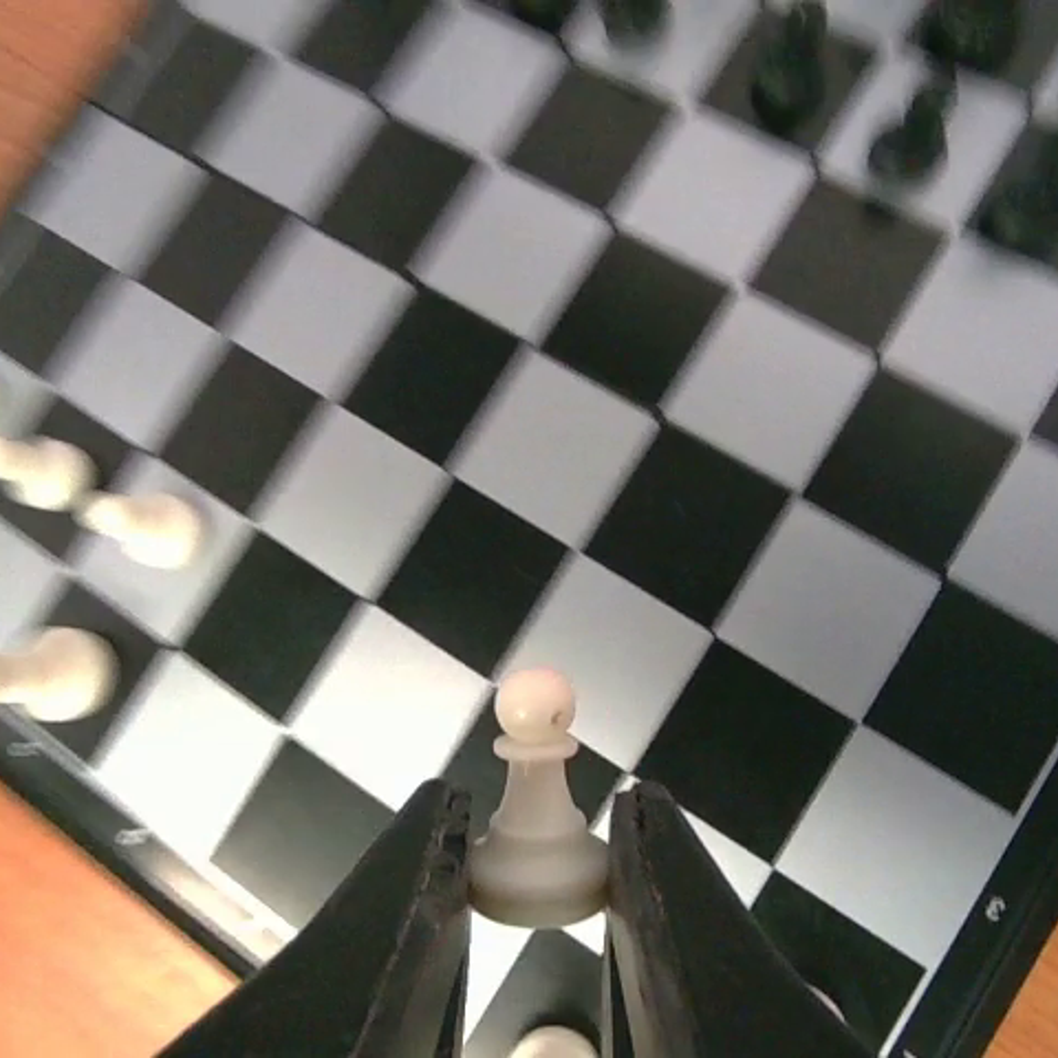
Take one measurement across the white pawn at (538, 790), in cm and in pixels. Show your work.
True size ≈ 2.5 cm
Edges: (538, 668), (538, 926)
Size in the image = 926 - 668 = 258 px
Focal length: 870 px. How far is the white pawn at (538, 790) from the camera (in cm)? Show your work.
Distance from the camera = focal length · true size / size in the image = 870 · 2.5 / 258 = 8.4 cm
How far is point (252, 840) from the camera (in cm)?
17.5
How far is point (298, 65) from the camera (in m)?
0.206
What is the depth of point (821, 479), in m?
0.171
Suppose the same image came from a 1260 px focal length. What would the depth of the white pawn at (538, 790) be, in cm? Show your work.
Distance from the camera = focal length · true size / size in the image = 1260 · 2.5 / 258 = 12.2 cm
